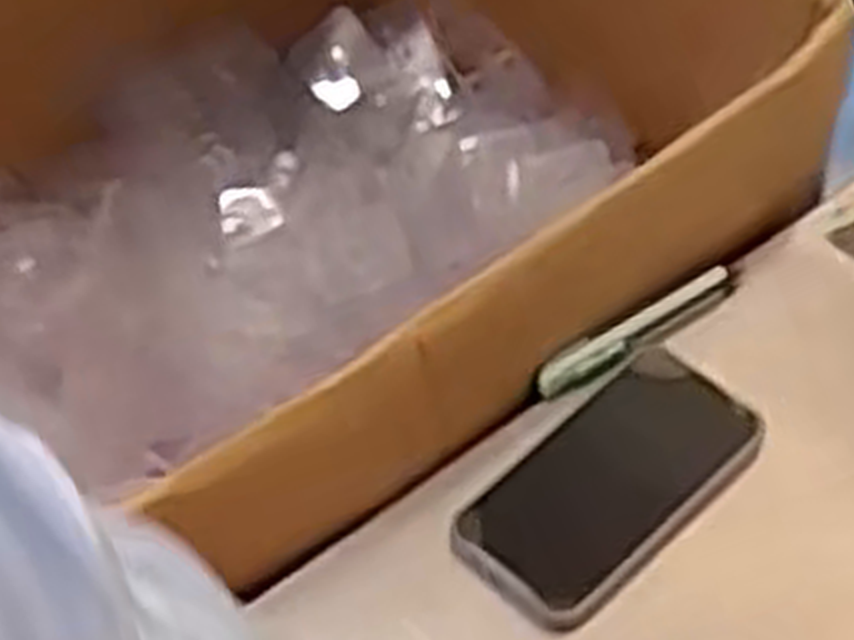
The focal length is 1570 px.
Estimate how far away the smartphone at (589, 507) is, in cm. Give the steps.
Edges: (497, 592), (715, 383)
Real span parallel to the image plane ≈ 14.1 cm
Span in the image = √((715 - 497)² + (592 - 383)²) = 302 px
Depth = focal length · real span / span in the image = 1570 · 14.1 / 302 = 73.3 cm
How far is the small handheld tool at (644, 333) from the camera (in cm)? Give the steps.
Edges: (534, 391), (732, 282)
Real span parallel to the image plane ≈ 11.2 cm
Span in the image = √((732 - 534)² + (391 - 282)²) = 226 px
Depth = focal length · real span / span in the image = 1570 · 11.2 / 226 = 77.8 cm
